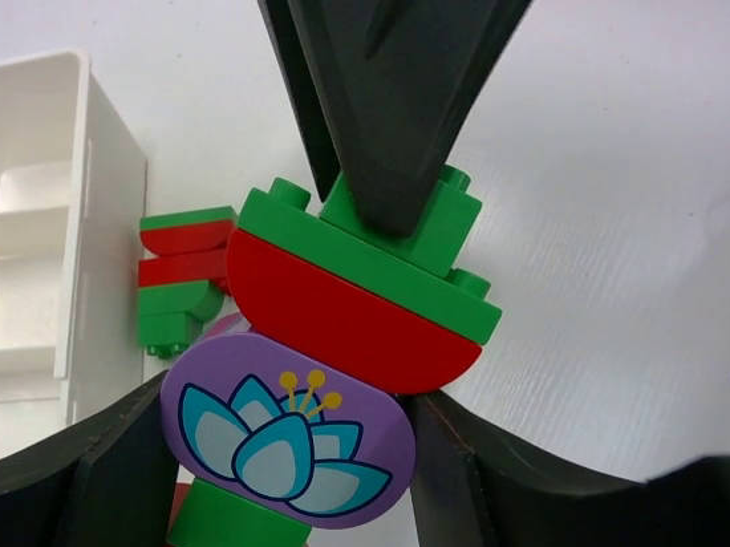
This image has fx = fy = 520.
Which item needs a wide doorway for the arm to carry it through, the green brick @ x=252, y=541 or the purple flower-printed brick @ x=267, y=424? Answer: The purple flower-printed brick
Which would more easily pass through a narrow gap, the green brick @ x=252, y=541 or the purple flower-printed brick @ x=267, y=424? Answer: The green brick
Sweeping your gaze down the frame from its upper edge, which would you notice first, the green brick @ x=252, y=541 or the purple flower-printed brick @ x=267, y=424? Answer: The purple flower-printed brick
